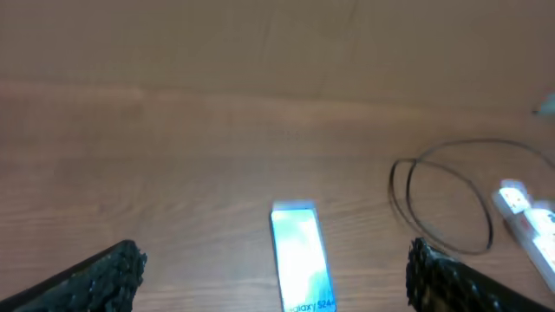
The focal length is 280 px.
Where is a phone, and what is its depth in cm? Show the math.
Position in the image: (301, 261)
Edges: (275, 261), (325, 254)
Size in the image = sqrt((325 - 275)^2 + (261 - 254)^2) = 50 px
Actual size ≈ 7.8 cm
Depth = focal length * actual size / size in the image = 280 * 7.8 / 50 = 43.7 cm
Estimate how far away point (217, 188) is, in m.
0.47
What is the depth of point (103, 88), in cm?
53.5
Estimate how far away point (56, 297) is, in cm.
6.2
